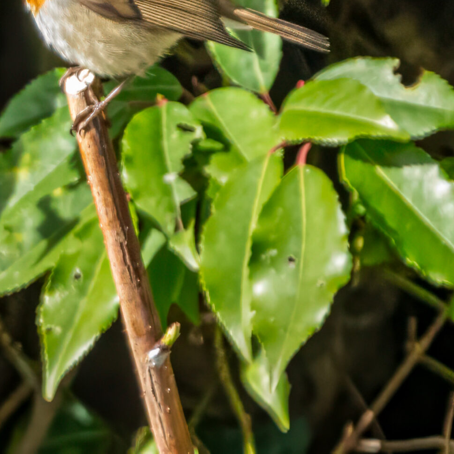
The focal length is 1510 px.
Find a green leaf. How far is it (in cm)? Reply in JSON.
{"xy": [292, 276], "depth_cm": 61.0}
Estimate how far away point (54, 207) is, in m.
0.660
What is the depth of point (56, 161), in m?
0.650
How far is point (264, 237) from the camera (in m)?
0.614
